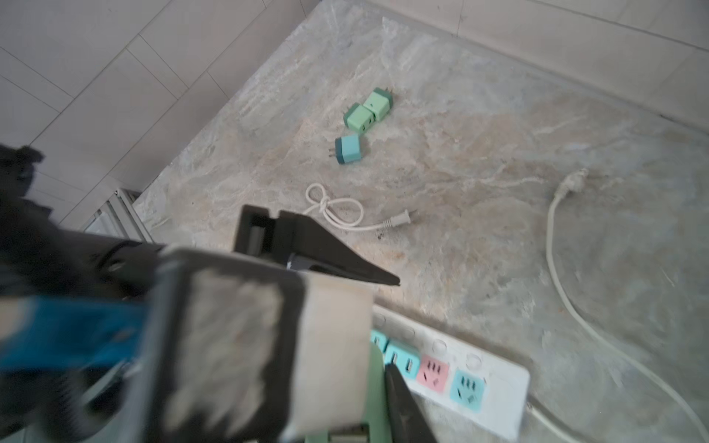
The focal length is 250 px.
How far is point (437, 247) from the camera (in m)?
0.397
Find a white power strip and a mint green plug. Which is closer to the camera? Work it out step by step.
White power strip: pixel (503, 375), depth ≈ 32.6 cm
Mint green plug: pixel (358, 117), depth ≈ 49.1 cm
Comparison: 32.6 < 49.1
Closer: white power strip
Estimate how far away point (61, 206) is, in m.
0.582
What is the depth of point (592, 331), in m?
0.317
